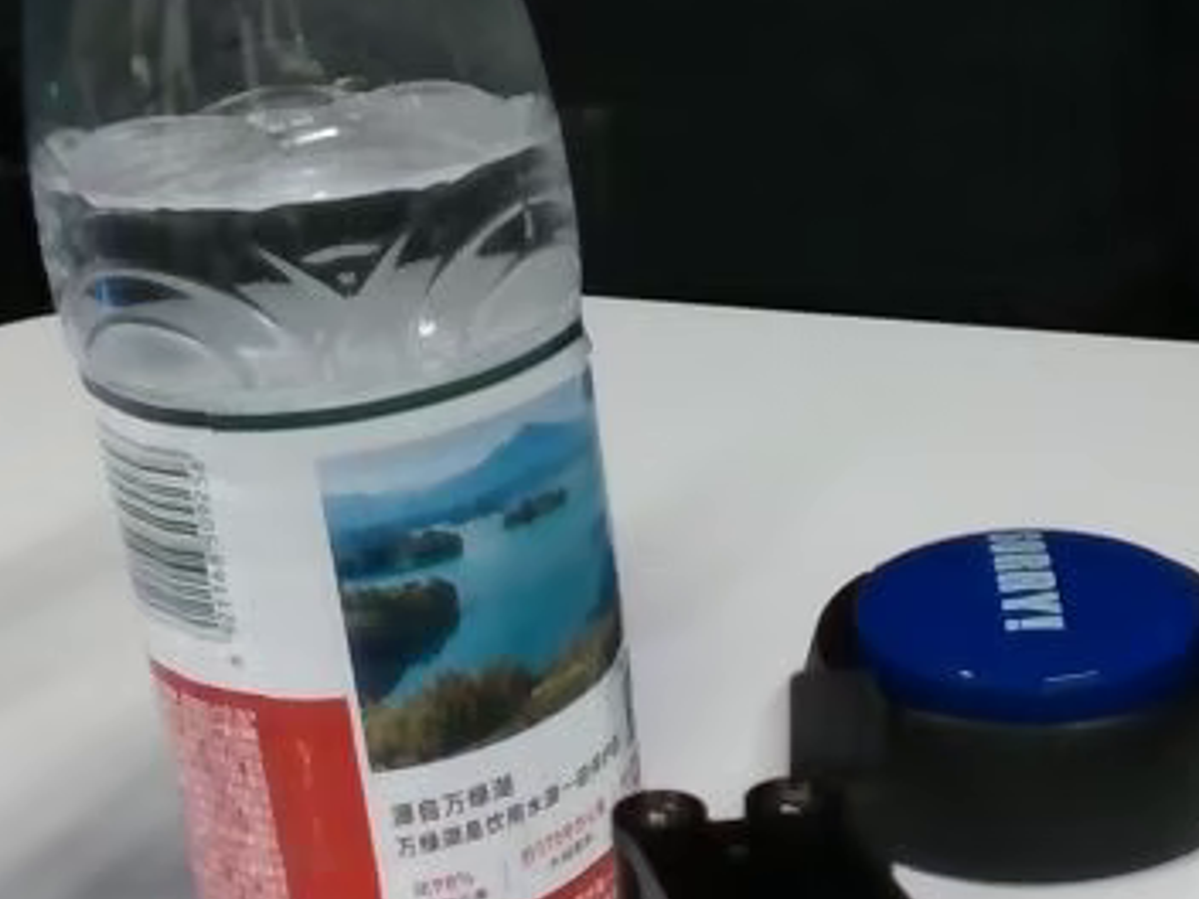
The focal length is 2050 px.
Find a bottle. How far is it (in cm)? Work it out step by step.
Pixel: (298, 168)
Edges: (100, 409), (582, 340)
Size in the image = √((582 − 100)² + (409 − 340)²) = 487 px
Physical size ≈ 5.7 cm
Depth = focal length × physical size ÷ size in the image = 2050 × 5.7 ÷ 487 = 24.0 cm
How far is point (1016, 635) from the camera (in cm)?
36.5
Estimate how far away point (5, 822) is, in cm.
40.2
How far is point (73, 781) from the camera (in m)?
0.415
